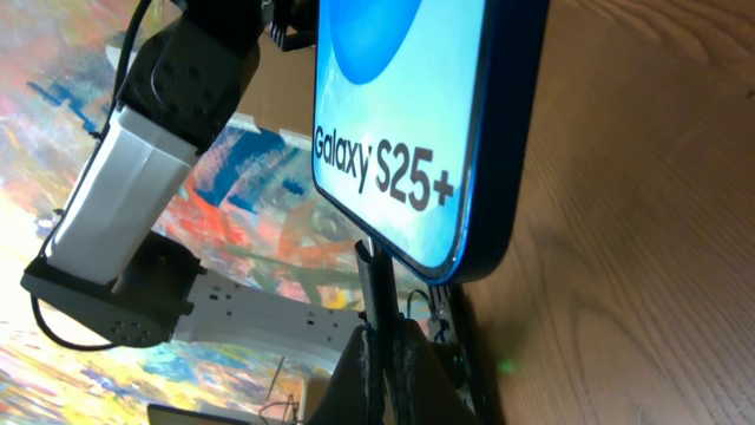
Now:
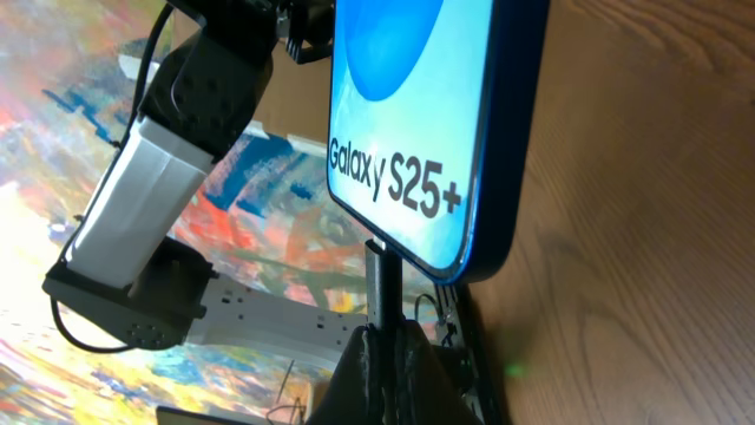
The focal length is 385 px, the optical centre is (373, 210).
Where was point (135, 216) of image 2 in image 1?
[116, 209]
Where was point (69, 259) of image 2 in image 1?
[48, 254]
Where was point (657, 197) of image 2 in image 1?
[651, 191]
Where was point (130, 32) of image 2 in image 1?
[117, 23]
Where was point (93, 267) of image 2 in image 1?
[75, 262]
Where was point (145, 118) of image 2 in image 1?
[125, 107]
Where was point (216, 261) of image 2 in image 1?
[206, 257]
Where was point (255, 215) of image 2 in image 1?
[246, 211]
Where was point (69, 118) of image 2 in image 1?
[54, 111]
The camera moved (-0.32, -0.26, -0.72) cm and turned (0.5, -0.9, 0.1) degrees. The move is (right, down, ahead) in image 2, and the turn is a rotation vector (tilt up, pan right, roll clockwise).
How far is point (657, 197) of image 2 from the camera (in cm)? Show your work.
In image 1: (651, 191)
Lens distortion: small
With the camera's turn undone = (651, 191) rotated by (-0.5, 0.9, -0.1) degrees = (660, 194)
Parallax in x = 660 - 657 = 3 px, too small to triangulate
Depth ≈ 32.3 cm
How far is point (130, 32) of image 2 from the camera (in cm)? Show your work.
In image 1: (117, 23)
Lens distortion: small
With the camera's turn undone = (117, 23) rotated by (-0.5, 0.9, -0.1) degrees = (126, 29)
Parallax in x = 126 - 130 = -4 px, too small to triangulate
Depth ≈ 79.1 cm
